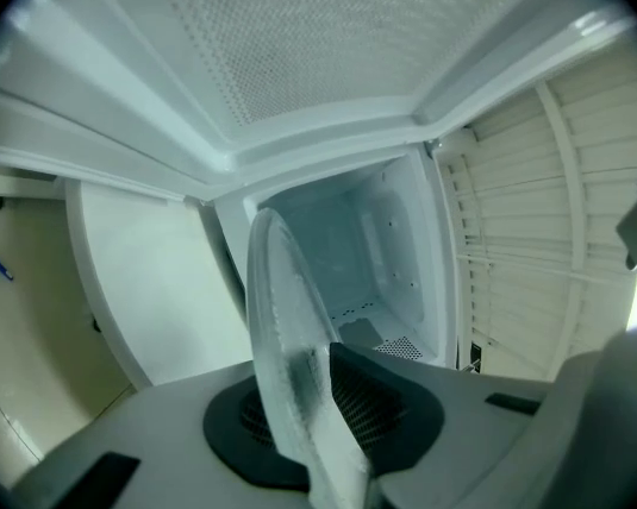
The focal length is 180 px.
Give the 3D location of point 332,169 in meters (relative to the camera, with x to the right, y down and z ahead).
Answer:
(0.014, -0.085, 0.170)

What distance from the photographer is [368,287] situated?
1.537 ft

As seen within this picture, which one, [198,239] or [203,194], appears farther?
[198,239]

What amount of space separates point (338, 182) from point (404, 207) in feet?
0.469

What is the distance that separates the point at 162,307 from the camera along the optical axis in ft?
0.282

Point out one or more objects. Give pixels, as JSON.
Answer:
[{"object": "turntable plate", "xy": [292, 353]}]

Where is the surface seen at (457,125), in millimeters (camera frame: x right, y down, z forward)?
(127, -121, 121)

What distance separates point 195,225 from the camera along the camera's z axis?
150 millimetres

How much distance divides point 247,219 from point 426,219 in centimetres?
19.2

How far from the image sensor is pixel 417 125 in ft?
0.389

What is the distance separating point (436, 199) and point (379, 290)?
309mm

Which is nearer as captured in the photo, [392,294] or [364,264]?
[392,294]

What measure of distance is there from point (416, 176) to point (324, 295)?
0.355 meters

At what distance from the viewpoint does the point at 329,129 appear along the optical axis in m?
0.113

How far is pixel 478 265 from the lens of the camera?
6.866 feet

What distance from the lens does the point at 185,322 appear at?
0.101m

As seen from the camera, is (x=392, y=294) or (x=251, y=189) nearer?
(x=251, y=189)

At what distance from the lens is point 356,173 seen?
263 mm
